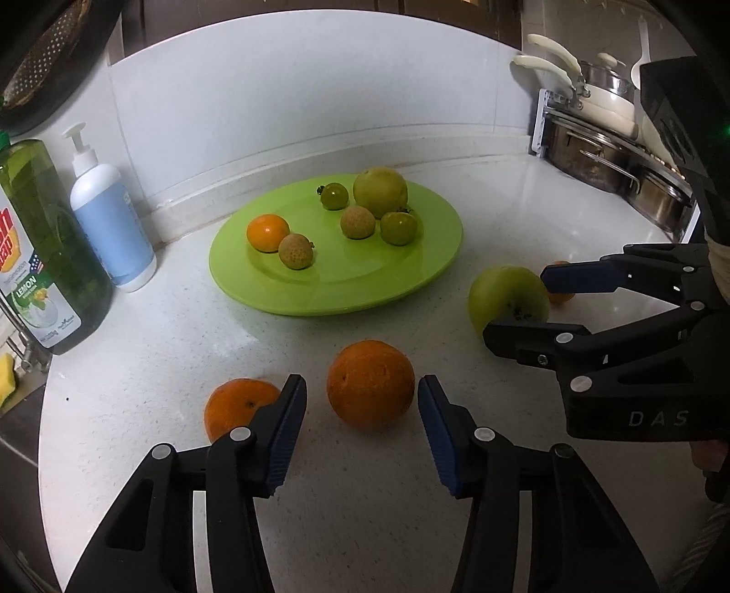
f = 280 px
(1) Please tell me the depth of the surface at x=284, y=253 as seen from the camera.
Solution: 7.8 inches.
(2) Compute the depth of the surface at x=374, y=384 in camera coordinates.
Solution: 4.4 inches.
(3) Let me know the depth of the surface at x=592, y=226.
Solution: 10.4 inches.
